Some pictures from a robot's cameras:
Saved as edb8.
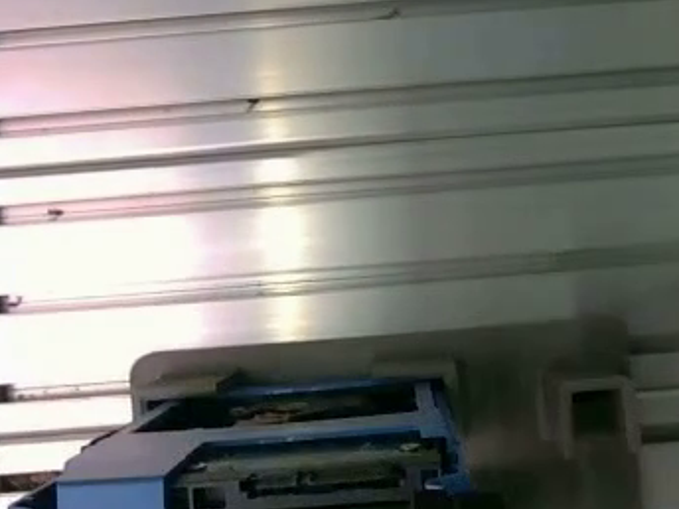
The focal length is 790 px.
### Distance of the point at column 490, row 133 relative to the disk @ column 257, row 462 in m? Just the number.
0.197

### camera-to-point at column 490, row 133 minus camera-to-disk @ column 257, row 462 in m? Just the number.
0.137

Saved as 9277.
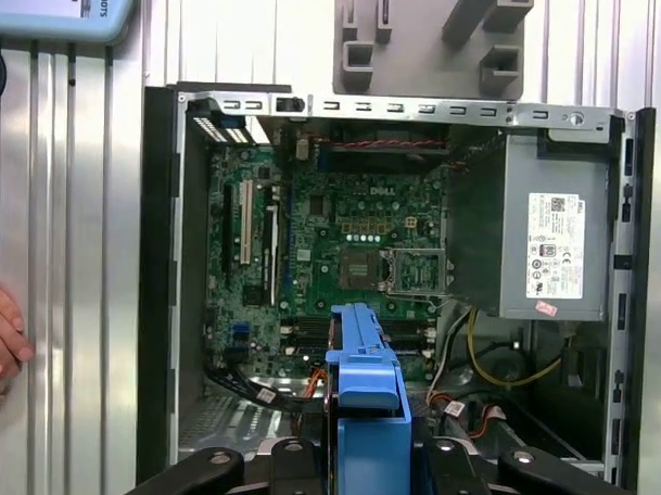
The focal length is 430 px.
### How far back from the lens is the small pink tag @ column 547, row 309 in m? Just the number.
0.315

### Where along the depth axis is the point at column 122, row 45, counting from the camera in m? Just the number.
0.470

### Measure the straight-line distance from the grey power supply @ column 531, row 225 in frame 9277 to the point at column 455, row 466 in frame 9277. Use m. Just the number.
0.253

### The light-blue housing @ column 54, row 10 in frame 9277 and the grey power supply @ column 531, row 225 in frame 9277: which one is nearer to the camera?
grey power supply

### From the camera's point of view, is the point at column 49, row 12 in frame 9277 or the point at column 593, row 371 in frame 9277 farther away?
point at column 49, row 12 in frame 9277

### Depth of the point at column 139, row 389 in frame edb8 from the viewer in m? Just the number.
0.320

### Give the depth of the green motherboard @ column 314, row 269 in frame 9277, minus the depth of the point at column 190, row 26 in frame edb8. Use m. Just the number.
0.093

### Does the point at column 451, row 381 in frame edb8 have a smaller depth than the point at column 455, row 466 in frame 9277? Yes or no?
no

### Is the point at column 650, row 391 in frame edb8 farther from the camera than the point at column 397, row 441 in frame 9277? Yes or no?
yes

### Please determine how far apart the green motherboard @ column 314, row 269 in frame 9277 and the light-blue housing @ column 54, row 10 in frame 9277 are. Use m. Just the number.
0.371

